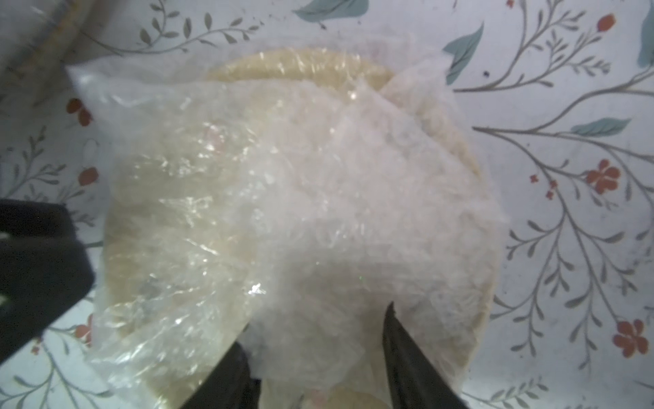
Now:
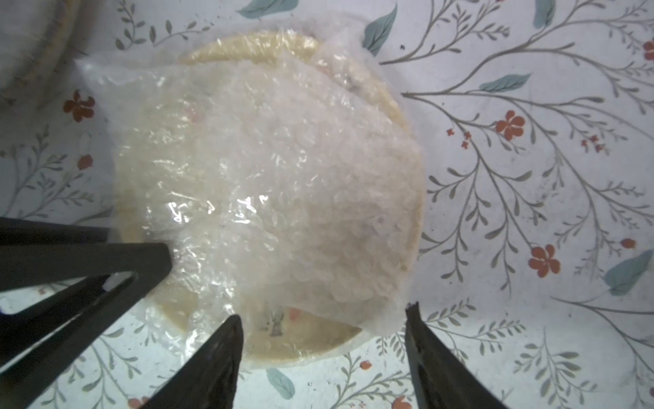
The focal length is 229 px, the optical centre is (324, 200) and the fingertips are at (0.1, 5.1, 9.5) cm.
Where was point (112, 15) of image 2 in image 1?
[139, 0]
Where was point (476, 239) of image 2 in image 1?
[554, 306]
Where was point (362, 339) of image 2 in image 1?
out of view
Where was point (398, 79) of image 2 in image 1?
[478, 111]
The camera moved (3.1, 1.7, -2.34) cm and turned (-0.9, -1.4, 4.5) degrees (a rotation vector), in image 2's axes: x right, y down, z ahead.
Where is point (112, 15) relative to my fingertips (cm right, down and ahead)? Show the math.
Same point in image 1: (139, 0)
Lens distortion: small
Without the rotation = (139, 0) rotated by (0.9, 1.4, -4.5) degrees = (131, 13)
Parallax in x = 131 - 112 = 19 px
Pixels from centre = 131 - 324 = -193 px
Depth = (focal length * move right - pixels from centre * move ahead) / parallax = (229 * 3.1 - (-193) * (-2.34)) / 19 = (709.9 - 451.62) / 19 = 258.28 / 19 = 13.6 cm
Right of the camera: about -12.7 cm
Down from the camera: about -10.3 cm
Offset = (right, down, depth) - fingertips = (-12.7, -10.3, 13.6) - (0.1, 5.1, 9.5) = (-12.8, -15.4, 4.1) cm
Between the fingers? no
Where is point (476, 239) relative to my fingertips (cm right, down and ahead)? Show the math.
Same point in image 1: (554, 306)
Lens distortion: small
Without the rotation = (554, 306) rotated by (0.9, 1.4, -4.5) degrees = (572, 285)
Parallax in x = 572 - 476 = 96 px
Pixels from centre = 572 - 324 = 248 px
Depth = (focal length * move right - pixels from centre * move ahead) / parallax = (229 * 3.1 - 248 * (-2.34)) / 96 = (709.9 - (-580.32)) / 96 = 1290.22 / 96 = 13.4 cm
Right of the camera: about 8.9 cm
Down from the camera: about 2.1 cm
Offset = (right, down, depth) - fingertips = (8.9, 2.1, 13.4) - (0.1, 5.1, 9.5) = (8.8, -3.0, 3.9) cm
Between the fingers? no
